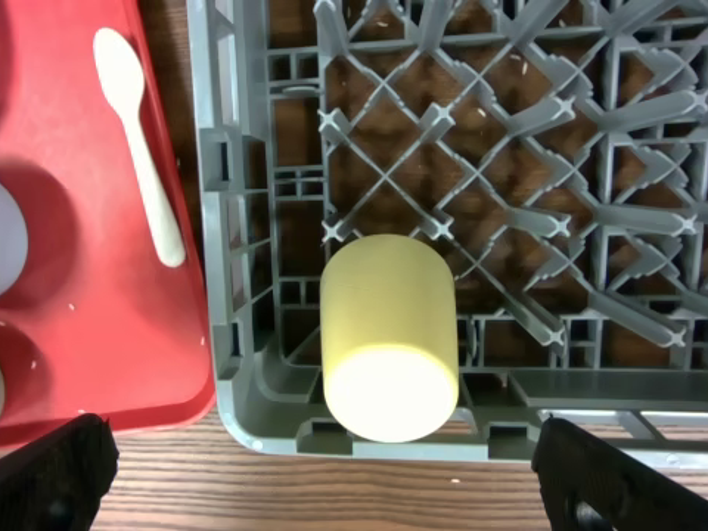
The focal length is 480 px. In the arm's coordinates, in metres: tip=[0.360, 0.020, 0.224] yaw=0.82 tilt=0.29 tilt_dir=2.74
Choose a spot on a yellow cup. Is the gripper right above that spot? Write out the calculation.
Yellow cup: at (388, 338)
Where the gripper would land: (349, 303)
Gap right in the picture ~ 0.017 m
Gap up in the picture ~ -0.010 m
Picture right, in the arm's axes = (cos(yaw), sin(yaw)) = (cos(0.82), sin(0.82)) = (0.682, 0.731)
Picture up, in the arm's axes = (-sin(yaw), cos(yaw)) = (-0.731, 0.682)
Move = gap right * picture right + gap up * picture up = 0.017 * (0.682, 0.731) + (-0.010) * (-0.731, 0.682) = (0.019, 0.006) m
Goal = tip + move = (0.360, 0.020) + (0.019, 0.006) = (0.379, 0.026) m
Distance to move = sqrt(0.019**2 + 0.006**2) = 0.01992 m
Lined up (within 0.02 m)? 0.01992 < 0.02, so yes
